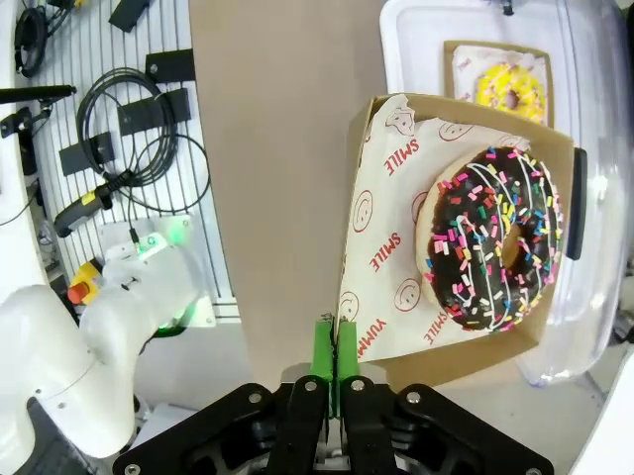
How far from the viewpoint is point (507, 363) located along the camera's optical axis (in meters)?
0.514

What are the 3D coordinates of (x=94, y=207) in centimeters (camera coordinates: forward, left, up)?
(61.8, 45.4, 7.6)

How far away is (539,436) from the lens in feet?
5.700

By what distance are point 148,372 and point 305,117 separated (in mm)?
1950

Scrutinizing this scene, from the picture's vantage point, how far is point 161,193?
63.8cm

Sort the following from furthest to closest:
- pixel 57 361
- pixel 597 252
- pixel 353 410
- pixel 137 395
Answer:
pixel 137 395
pixel 597 252
pixel 57 361
pixel 353 410

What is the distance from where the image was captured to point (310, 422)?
0.086m

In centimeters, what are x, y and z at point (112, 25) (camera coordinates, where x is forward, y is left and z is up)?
(52.9, 41.4, 43.6)

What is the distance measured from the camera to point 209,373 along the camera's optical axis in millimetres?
1786

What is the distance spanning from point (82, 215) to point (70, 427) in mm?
451

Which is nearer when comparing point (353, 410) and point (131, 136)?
point (353, 410)

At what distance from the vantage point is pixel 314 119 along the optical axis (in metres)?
0.428

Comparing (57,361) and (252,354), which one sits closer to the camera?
(57,361)

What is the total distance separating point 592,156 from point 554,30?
0.184m

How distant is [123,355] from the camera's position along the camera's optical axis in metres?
0.446

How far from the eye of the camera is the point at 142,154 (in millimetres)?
610

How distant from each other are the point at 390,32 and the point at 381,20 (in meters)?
0.018

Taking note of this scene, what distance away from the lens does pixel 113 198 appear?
64.6cm

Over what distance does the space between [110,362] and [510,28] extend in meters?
0.699

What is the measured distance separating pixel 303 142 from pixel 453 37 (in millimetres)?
235

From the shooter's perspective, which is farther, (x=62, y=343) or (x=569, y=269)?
(x=569, y=269)

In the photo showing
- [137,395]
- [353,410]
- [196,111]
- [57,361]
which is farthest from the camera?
[137,395]

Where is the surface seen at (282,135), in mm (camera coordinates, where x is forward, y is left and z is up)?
(439, 49, 140)
